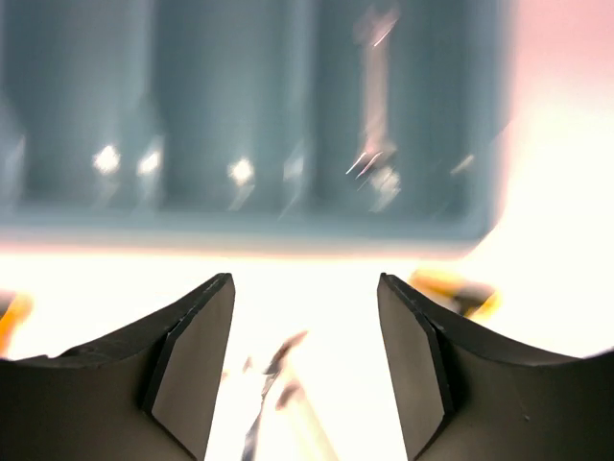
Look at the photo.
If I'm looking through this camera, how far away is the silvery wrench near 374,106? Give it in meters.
0.329 m from the camera.
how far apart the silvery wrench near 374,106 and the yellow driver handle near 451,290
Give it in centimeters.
Best guess: 17.5 cm.
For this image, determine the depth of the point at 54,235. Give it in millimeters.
I'd estimate 360 mm.
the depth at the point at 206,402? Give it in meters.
That's 0.111 m.
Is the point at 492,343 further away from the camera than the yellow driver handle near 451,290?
No
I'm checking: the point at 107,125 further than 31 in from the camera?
No
